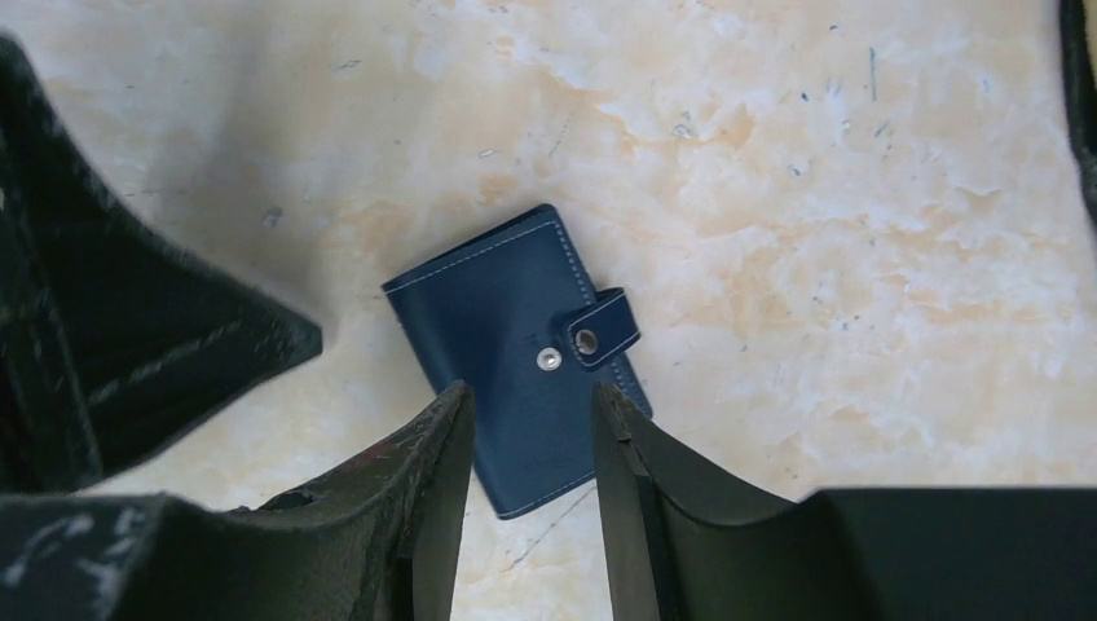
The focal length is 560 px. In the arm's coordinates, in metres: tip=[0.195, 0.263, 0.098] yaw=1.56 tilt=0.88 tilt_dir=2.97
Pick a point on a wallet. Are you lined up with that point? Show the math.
Wallet: at (515, 330)
Where the gripper would land if it went straight down: (502, 366)
Gap right in the picture ≈ 0.005 m
Gap up in the picture ≈ 0.014 m
Picture right, in the arm's axes = (cos(yaw), sin(yaw)) = (cos(1.56), sin(1.56)) = (0.011, 1.000)
Picture up, in the arm's axes = (-sin(yaw), cos(yaw)) = (-1.000, 0.011)
Move = gap right * picture right + gap up * picture up = 0.005 * (0.011, 1.000) + 0.014 * (-1.000, 0.011) = (-0.014, 0.005) m
Target = tip + move = (0.195, 0.263) + (-0.014, 0.005) = (0.181, 0.268) m
Distance to move = sqrt((-0.014)^2 + 0.005^2) = 0.015 m
Lined up (within 0.02 m)? 0.015 < 0.02, so yes
